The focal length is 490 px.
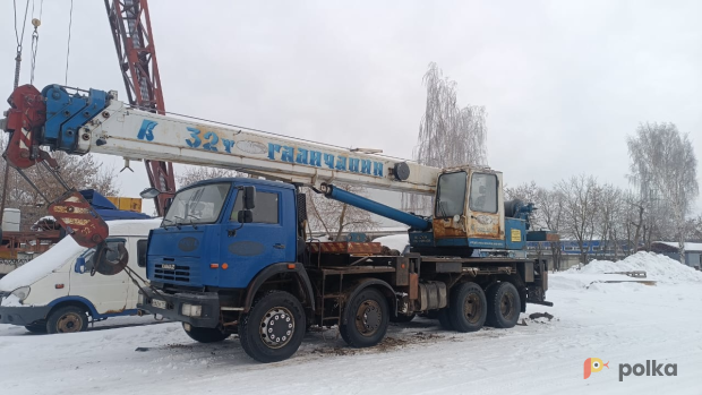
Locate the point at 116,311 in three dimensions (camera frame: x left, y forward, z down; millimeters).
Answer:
(4856, 10195, 2364)

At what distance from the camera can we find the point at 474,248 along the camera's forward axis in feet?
34.8

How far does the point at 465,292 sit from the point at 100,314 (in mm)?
7540

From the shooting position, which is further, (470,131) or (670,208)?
(670,208)

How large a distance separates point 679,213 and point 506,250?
116ft

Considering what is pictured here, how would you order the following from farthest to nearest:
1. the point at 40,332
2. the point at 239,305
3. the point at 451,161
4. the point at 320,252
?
the point at 451,161, the point at 40,332, the point at 320,252, the point at 239,305

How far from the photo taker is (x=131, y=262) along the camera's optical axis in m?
10.9

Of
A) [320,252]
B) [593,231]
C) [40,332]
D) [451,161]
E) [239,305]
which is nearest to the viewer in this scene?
[239,305]

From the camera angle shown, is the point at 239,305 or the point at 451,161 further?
the point at 451,161

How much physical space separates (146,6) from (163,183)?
683 centimetres

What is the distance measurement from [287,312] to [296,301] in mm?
211

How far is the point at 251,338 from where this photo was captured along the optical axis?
6820 mm

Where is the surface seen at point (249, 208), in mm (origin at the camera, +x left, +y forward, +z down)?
(1400, 6812, 156)

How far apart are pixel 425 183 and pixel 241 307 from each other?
5.47 meters

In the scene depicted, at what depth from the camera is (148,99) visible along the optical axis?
19.3 m

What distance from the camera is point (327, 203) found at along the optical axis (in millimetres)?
24203

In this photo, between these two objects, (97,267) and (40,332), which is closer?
(97,267)

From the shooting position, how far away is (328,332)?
9.88 metres

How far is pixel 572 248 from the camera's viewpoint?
2164 inches

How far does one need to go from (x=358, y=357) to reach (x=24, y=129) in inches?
221

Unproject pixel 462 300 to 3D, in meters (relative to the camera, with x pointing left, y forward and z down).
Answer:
(-2.34, 10.36, 2.16)

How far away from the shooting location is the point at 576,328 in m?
10.6

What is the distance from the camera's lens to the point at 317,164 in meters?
8.85
